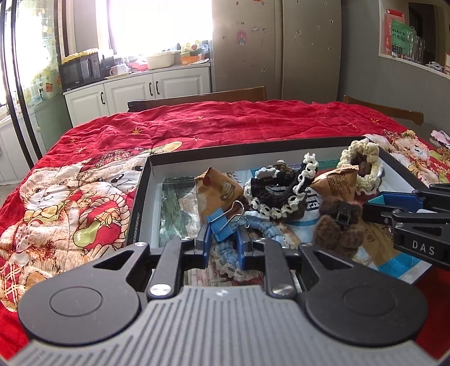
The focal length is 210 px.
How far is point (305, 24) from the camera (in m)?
1.019
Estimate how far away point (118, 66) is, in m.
1.480
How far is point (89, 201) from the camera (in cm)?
22.7
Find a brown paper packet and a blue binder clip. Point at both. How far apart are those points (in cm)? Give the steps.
Brown paper packet: pixel (218, 191), depth ≈ 17.7 cm
Blue binder clip: pixel (222, 228), depth ≈ 14.0 cm
Gap in the image plane ≈ 2.3 cm
Depth gap = 17.7 - 14.0 = 3.7 cm
Straight-line distance = √(gap in the image plane² + depth gap²) = √(2.3² + 3.7²) = 4.4 cm
